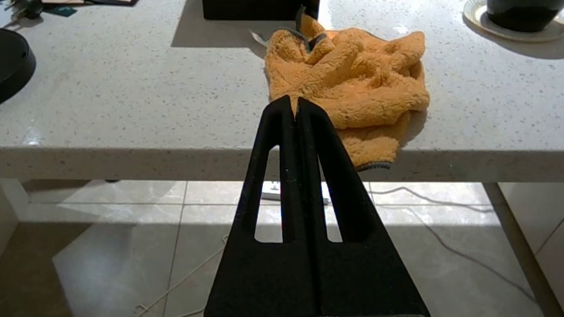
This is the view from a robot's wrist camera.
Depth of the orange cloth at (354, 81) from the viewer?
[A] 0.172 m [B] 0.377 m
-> [B] 0.377 m
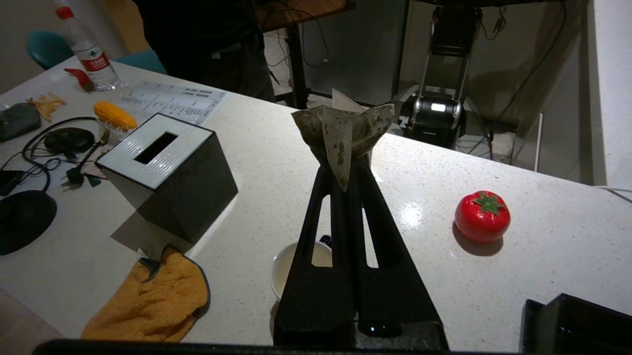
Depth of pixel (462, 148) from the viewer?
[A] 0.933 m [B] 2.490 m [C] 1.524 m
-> [C] 1.524 m
